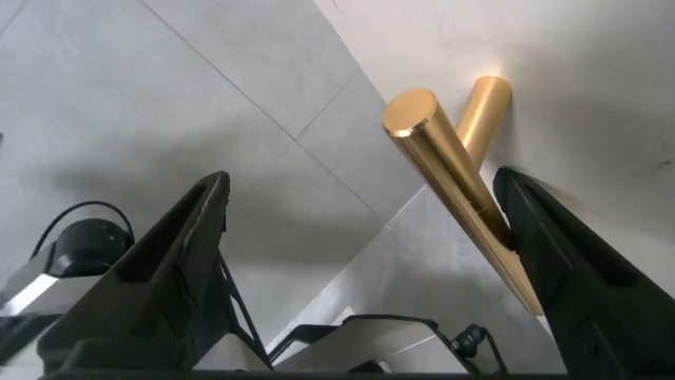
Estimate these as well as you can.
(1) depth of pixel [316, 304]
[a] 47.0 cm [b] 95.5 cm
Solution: [b] 95.5 cm
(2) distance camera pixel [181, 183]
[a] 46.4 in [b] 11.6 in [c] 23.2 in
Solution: [c] 23.2 in
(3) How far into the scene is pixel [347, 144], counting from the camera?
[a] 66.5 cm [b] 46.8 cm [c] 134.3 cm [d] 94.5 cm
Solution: [a] 66.5 cm
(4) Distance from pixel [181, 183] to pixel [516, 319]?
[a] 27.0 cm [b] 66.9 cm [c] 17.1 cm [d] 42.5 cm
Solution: [b] 66.9 cm
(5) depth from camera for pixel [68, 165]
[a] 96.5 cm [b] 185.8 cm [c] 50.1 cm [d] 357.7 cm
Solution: [c] 50.1 cm
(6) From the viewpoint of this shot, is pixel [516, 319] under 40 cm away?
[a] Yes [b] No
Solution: [b] No
